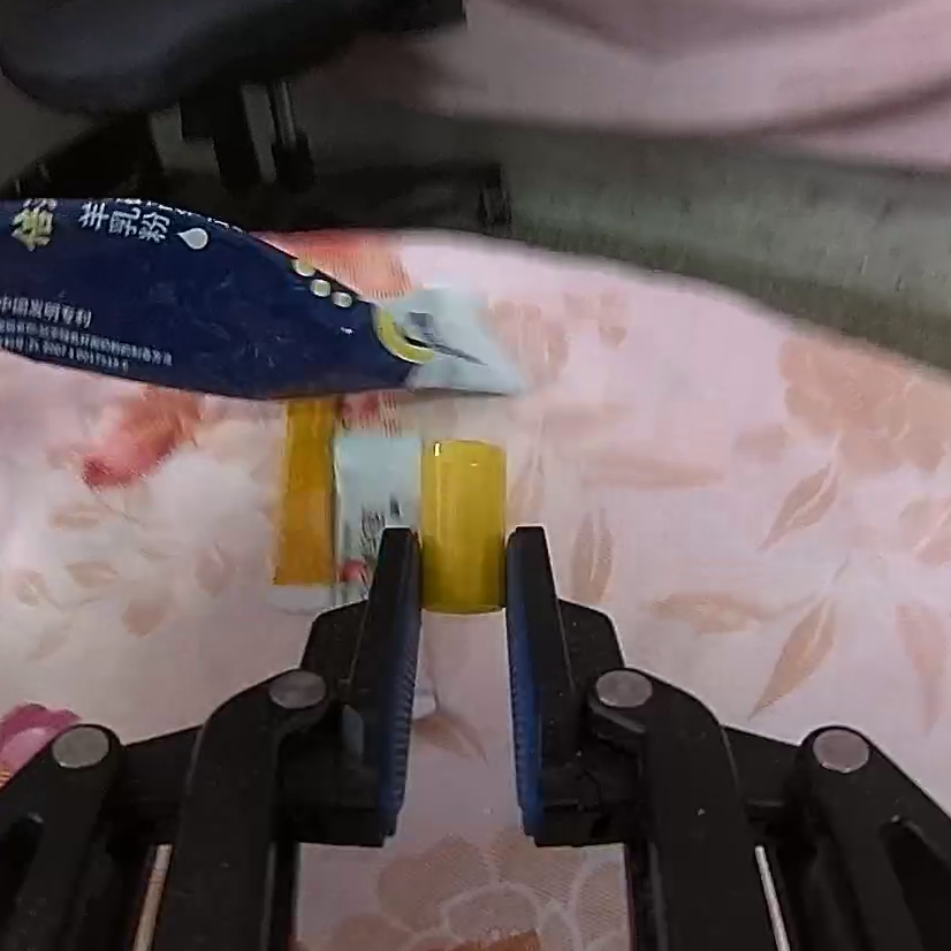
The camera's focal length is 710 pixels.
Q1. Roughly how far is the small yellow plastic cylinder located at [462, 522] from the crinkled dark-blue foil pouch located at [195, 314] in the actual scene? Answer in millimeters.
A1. 70 mm

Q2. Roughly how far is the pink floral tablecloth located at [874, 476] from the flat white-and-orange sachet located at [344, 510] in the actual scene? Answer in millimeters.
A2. 137 mm

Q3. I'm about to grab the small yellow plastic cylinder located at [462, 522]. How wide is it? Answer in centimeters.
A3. 1.5 cm

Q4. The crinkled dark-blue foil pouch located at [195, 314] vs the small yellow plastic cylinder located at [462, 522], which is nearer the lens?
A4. the small yellow plastic cylinder

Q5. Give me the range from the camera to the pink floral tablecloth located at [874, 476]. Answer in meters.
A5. 0.160 m

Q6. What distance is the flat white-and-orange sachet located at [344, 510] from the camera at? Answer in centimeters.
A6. 17.0 cm

